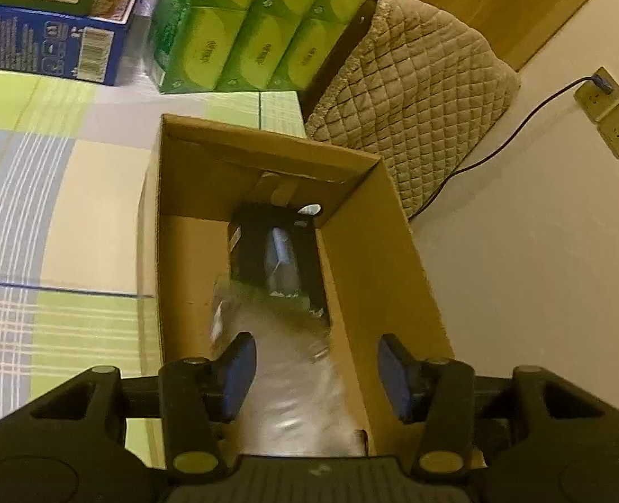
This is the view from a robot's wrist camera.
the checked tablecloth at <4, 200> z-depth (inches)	12.7
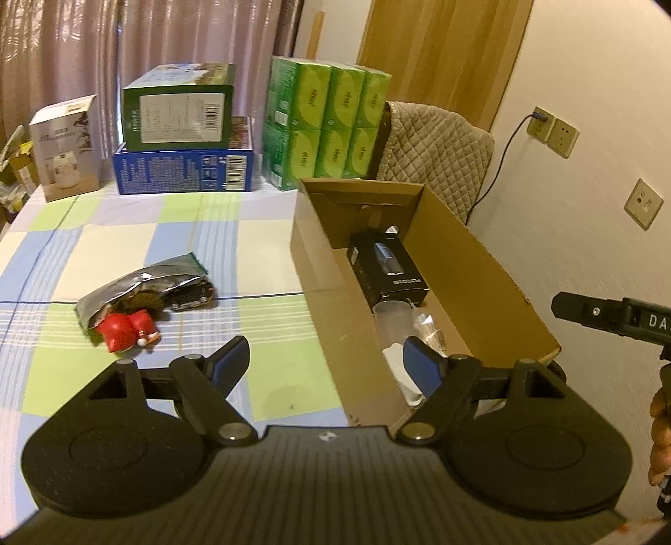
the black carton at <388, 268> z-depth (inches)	17.5
